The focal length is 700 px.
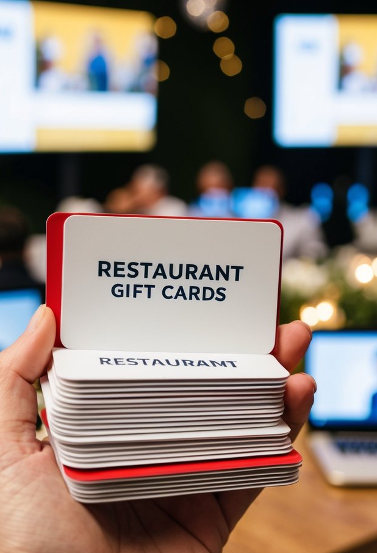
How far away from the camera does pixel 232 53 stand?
298 inches

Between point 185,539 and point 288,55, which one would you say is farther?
point 288,55

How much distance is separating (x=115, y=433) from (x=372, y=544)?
85 centimetres

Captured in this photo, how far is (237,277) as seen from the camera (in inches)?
36.5

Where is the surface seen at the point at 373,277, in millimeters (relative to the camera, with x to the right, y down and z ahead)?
(693, 3, 2637)

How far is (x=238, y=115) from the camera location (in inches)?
307

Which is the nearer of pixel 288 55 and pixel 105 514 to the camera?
pixel 105 514

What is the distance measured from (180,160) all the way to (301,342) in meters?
6.69

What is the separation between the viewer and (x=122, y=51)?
635 centimetres

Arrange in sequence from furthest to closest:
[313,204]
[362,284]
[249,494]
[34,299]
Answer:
[313,204]
[362,284]
[34,299]
[249,494]

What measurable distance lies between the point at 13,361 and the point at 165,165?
663 centimetres

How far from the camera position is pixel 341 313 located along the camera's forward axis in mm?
2352

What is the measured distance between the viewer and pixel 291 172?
26.3 feet

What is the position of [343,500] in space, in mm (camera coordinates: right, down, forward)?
(344, 499, 1568)

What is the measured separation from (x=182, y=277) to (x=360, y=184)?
23.6 feet

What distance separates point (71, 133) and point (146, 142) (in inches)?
32.2

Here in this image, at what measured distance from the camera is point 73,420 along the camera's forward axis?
0.80 metres

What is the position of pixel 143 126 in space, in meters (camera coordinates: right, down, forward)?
(-0.42, -1.42, 6.63)

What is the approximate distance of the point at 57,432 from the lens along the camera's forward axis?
81 cm

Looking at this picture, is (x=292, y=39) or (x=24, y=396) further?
(x=292, y=39)

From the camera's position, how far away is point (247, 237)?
918mm

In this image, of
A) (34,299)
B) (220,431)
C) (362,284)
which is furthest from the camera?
(362,284)

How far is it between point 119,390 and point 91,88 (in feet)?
18.7
